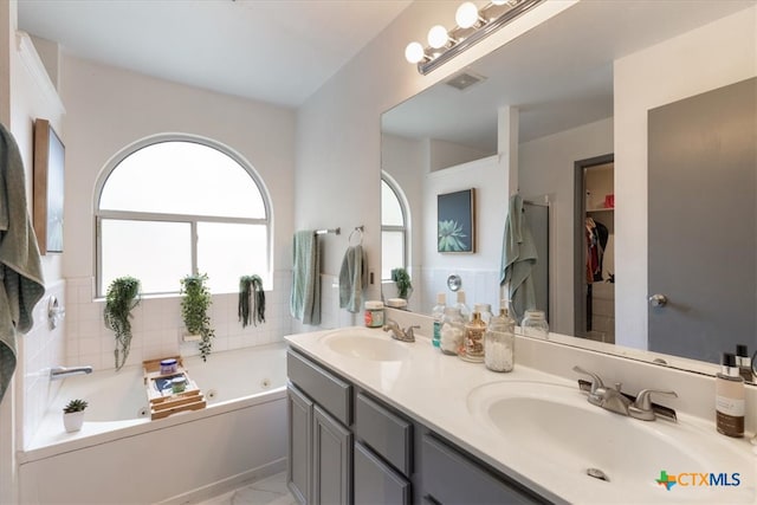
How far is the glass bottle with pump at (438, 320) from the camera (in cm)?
152.9
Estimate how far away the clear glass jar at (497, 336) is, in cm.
114.4
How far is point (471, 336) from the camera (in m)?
1.253
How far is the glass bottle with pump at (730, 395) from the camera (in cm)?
73.3
